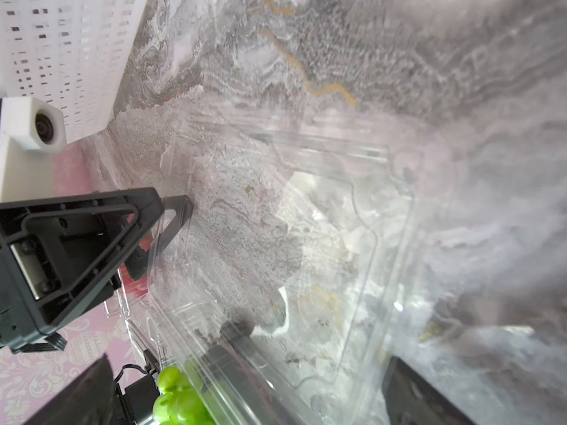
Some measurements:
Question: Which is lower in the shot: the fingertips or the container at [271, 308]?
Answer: the fingertips

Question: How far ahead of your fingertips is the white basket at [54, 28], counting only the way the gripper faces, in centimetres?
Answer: 15.4 cm

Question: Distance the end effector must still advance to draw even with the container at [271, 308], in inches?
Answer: 2.9 in

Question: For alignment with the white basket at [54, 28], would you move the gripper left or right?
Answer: left

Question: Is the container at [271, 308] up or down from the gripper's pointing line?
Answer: down

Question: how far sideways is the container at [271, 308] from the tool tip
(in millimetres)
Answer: right 17 mm

